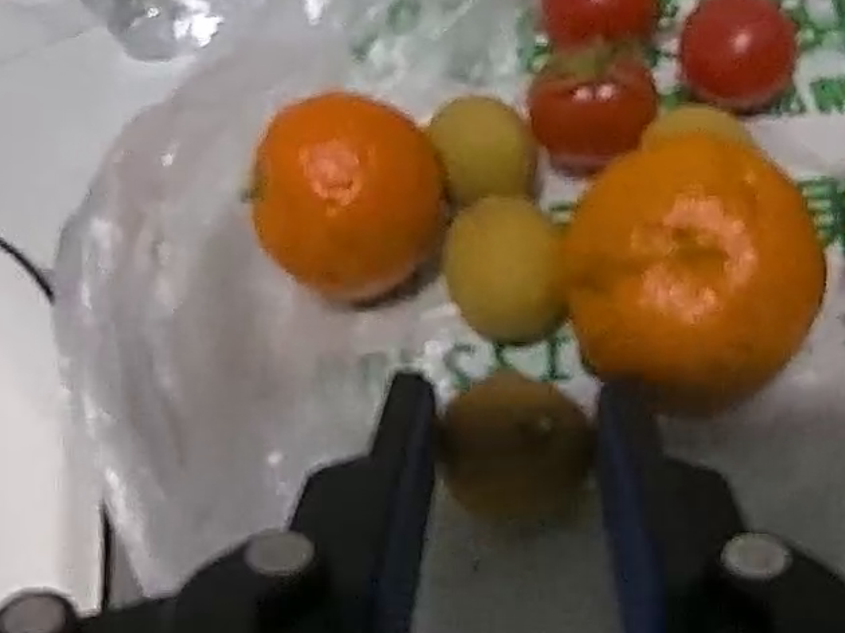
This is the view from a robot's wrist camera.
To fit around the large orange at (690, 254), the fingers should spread 4.2 centimetres.
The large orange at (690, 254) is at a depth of 12.1 centimetres.
